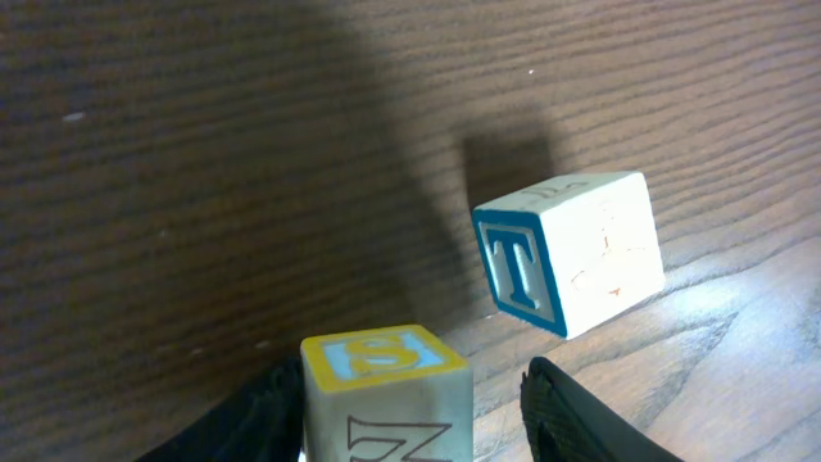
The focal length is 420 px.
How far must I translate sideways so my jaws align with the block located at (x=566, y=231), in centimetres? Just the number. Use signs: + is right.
+3.4
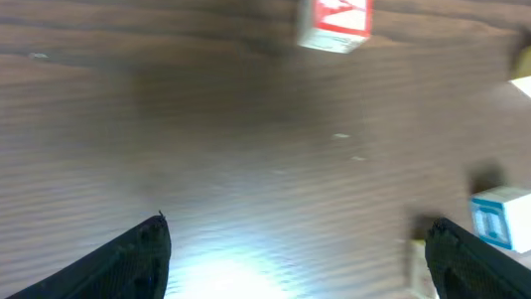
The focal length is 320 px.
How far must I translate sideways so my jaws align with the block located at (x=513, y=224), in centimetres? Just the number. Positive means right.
+13.1
